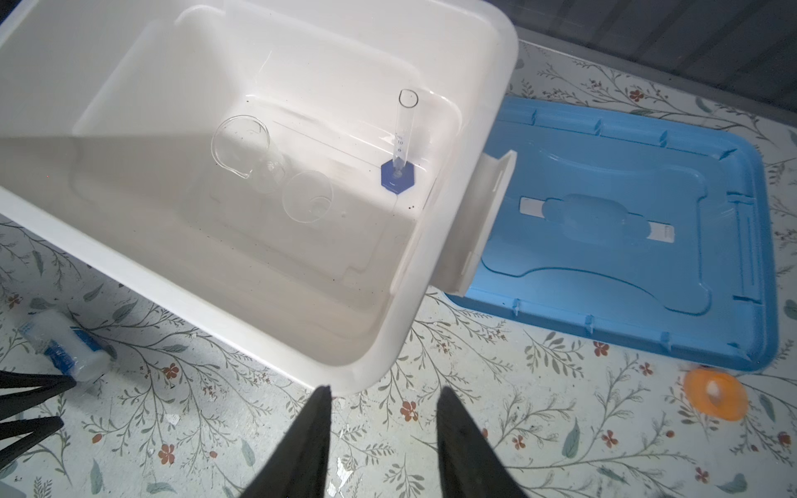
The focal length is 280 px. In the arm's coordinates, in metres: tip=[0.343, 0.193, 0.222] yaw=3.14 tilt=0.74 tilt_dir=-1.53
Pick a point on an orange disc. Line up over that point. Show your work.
Orange disc: at (714, 394)
Going straight down, the gripper lands at: (384, 380)
Gap right in the picture ≈ 0.313 m
Gap up in the picture ≈ -0.038 m
Picture right, in the arm's axes = (cos(yaw), sin(yaw)) = (cos(3.14), sin(3.14)) = (-1.000, 0.002)
Picture up, in the arm's axes = (-sin(yaw), cos(yaw)) = (-0.002, -1.000)
Move = gap right · picture right + gap up · picture up = 0.313 · (-1.000, 0.002) + (-0.038) · (-0.002, -1.000) = (-0.313, 0.039) m
Target = tip + move = (0.343, 0.193) + (-0.313, 0.039) = (0.030, 0.232) m
Distance to move = √((-0.313)² + 0.039²) = 0.315 m
Already lined up (within 0.02 m)? 0.315 ≥ 0.02, so no
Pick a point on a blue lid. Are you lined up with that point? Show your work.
Blue lid: at (625, 224)
Going straight down, the gripper lands at: (384, 380)
Gap right in the picture ≈ 0.265 m
Gap up in the picture ≈ 0.123 m
Picture right, in the arm's axes = (cos(yaw), sin(yaw)) = (cos(3.14), sin(3.14)) = (-1.000, 0.002)
Picture up, in the arm's axes = (-sin(yaw), cos(yaw)) = (-0.002, -1.000)
Move = gap right · picture right + gap up · picture up = 0.265 · (-1.000, 0.002) + 0.123 · (-0.002, -1.000) = (-0.265, -0.122) m
Target = tip + move = (0.343, 0.193) + (-0.265, -0.122) = (0.078, 0.071) m
Distance to move = √((-0.265)² + (-0.122)²) = 0.292 m
Lined up (within 0.02 m)? 0.292 ≥ 0.02, so no
